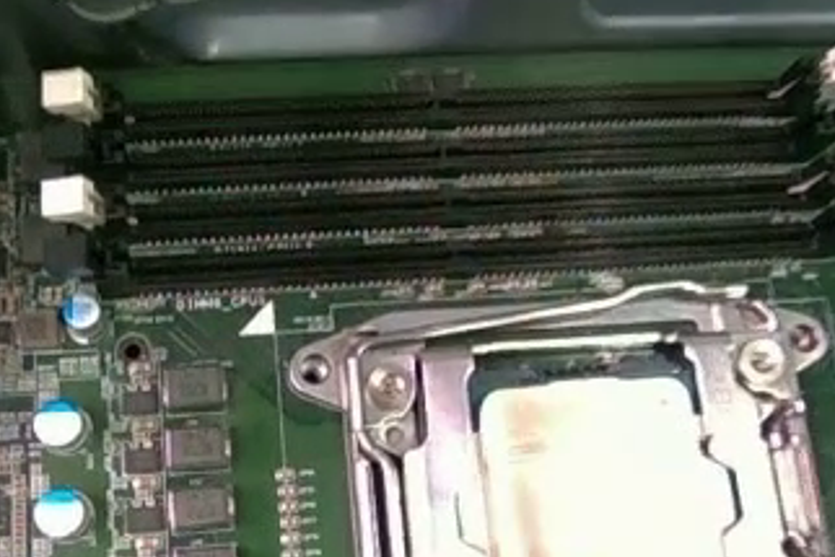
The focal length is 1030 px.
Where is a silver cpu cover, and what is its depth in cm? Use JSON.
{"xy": [589, 509], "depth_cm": 17.6}
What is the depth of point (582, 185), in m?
0.20
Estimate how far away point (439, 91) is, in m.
0.20
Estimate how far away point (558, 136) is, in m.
0.20
